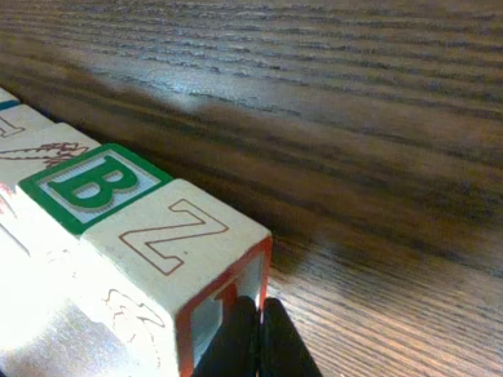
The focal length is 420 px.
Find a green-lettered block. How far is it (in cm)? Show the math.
Location: (98, 182)
Opposite edges: (45, 210), (137, 155)
Size in the image = sqrt((137 - 45)^2 + (210 - 155)^2) = 107 px
True size ≈ 2.9 cm
Distance = focal length * true size / size in the image = 420 * 2.9 / 107 = 11.4 cm
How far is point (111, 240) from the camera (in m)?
0.09
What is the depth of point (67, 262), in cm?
10.2
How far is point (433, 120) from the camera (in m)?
0.07
